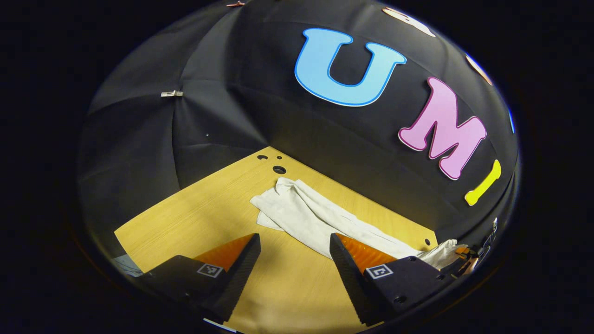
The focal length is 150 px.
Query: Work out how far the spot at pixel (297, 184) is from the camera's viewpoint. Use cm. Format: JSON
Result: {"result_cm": 53.1}
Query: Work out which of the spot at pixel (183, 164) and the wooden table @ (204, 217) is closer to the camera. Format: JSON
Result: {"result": "wooden table @ (204, 217)"}
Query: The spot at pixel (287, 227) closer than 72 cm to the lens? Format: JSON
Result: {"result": true}
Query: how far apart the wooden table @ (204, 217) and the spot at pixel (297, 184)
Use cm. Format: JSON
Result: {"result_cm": 33.3}
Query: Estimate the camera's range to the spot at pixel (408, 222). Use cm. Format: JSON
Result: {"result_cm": 54.0}
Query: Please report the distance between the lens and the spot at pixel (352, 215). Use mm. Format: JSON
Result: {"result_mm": 485}
